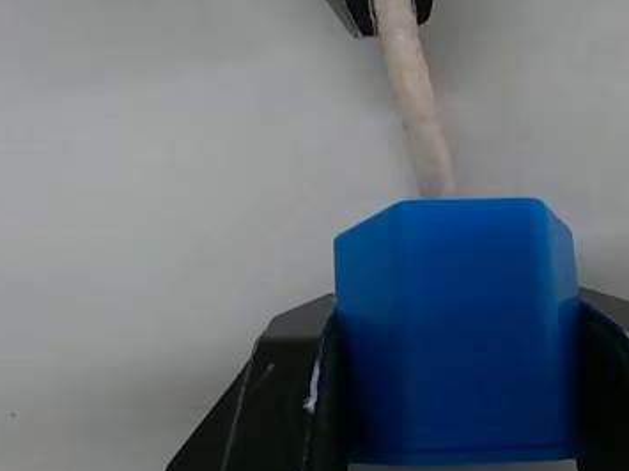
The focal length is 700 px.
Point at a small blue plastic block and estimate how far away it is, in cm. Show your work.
Pixel: (456, 289)
Endpoints: (454, 200), (460, 462)
Span in the image = √((460 − 454)² + (462 − 200)²) = 262 px
Actual span ≈ 2.9 cm
Distance = focal length × actual span / span in the image = 700 × 2.9 / 262 = 7.7 cm
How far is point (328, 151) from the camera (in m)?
0.110
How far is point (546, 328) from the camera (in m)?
0.077
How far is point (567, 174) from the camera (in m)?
0.110
